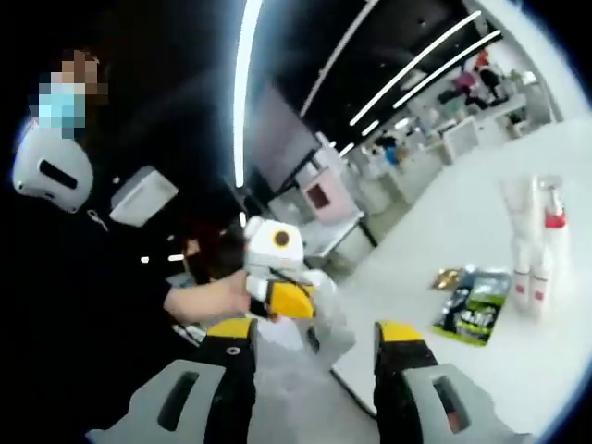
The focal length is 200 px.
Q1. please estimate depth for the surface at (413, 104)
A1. The camera is 3.11 m from the surface at (413, 104).

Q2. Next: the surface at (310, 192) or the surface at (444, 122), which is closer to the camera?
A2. That's the surface at (310, 192).

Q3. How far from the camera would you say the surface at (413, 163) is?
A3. 2.32 m.

